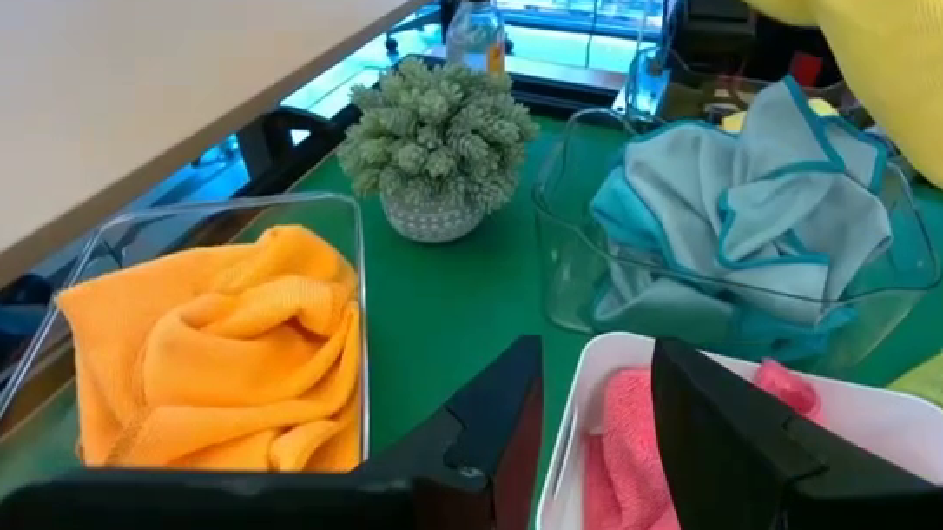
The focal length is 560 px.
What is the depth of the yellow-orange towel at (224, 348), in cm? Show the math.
Actual size ≈ 13.3 cm
Edges: (77, 348), (360, 348)
Size in the image = 360 - 77 = 283 px
Depth = focal length * actual size / size in the image = 560 * 13.3 / 283 = 26.3 cm
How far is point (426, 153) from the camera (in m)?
0.41
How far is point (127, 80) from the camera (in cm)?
67.5
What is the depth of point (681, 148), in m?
0.43
